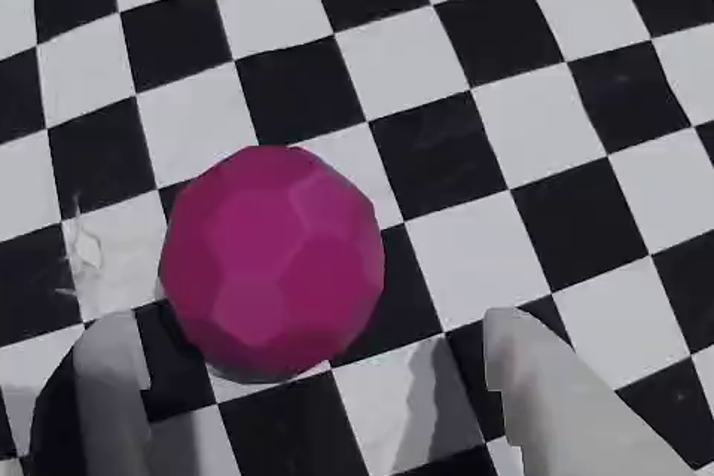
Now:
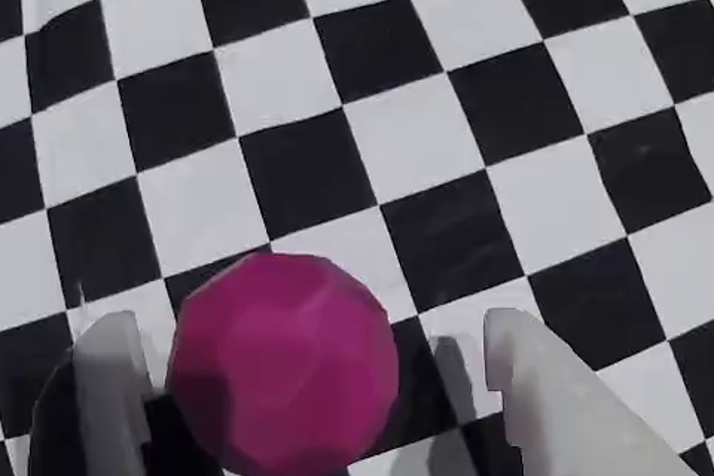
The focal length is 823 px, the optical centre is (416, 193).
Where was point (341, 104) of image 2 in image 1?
[333, 33]
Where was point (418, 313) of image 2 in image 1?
[404, 220]
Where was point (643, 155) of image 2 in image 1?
[621, 83]
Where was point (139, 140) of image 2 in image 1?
[139, 65]
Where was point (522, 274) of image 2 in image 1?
[506, 188]
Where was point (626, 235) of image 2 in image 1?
[607, 155]
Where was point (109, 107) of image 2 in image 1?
[111, 37]
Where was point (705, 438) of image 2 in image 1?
[691, 353]
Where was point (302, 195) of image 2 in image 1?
[294, 113]
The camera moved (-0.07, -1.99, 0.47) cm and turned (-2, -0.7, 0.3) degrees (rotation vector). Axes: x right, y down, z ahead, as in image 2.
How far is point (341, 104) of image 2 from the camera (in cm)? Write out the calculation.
Same point in image 1: (333, 33)
Lens distortion: small
Without the rotation = (333, 33) rotated by (2, 0.7, -0.3) degrees = (342, 4)
Parallax in y = 4 - 104 = -100 px
Pixels from centre = 4 - 193 = -189 px
Depth = (focal length * move down - pixels from centre * move ahead) / parallax = (823 * (-1.99) - (-189) * 0.47) / (-100) = (-1637.77 - (-88.83)) / (-100) = -1548.94 / (-100) = 15.5 cm
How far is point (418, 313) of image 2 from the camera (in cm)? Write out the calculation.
Same point in image 1: (404, 220)
Lens distortion: small
Without the rotation = (404, 220) rotated by (2, 0.7, -0.3) degrees = (414, 191)
Parallax in y = 191 - 313 = -122 px
Pixels from centre = 191 - 193 = -2 px
Depth = (focal length * move down - pixels from centre * move ahead) / parallax = (823 * (-1.99) - (-2) * 0.47) / (-122) = (-1637.77 - (-0.94)) / (-122) = -1636.83 / (-122) = 13.4 cm
